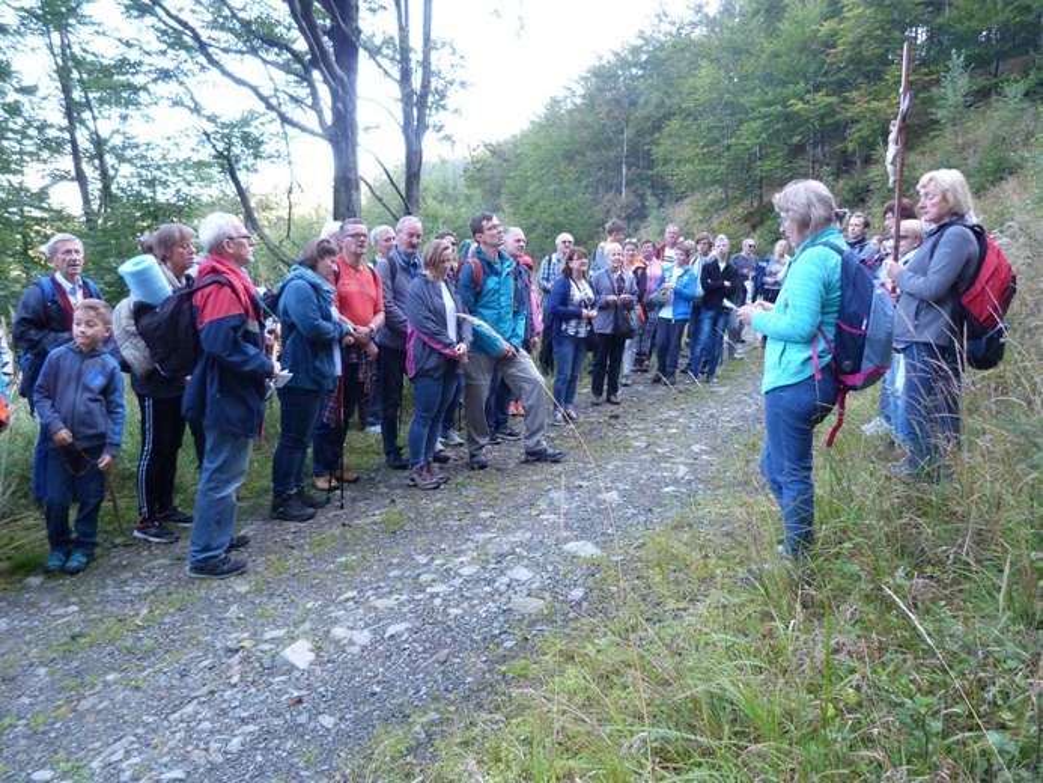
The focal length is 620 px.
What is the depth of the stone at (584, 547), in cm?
406.4
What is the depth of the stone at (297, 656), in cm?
315.3
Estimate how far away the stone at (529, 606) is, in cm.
345.2
